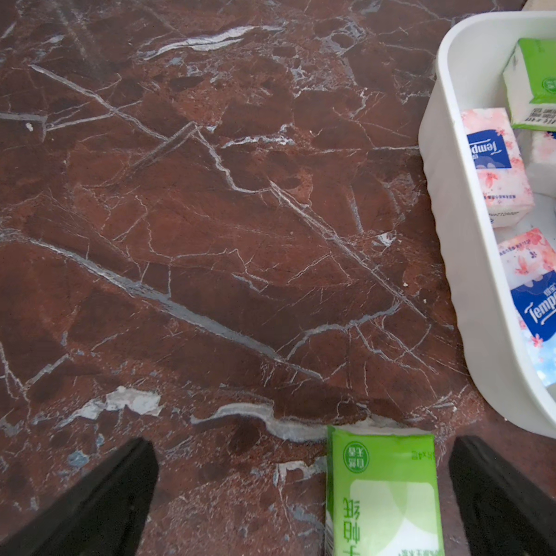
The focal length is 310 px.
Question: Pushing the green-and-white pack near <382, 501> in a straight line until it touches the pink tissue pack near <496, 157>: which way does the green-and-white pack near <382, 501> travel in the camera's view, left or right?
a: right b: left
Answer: a

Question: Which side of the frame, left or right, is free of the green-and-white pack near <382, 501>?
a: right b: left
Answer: b

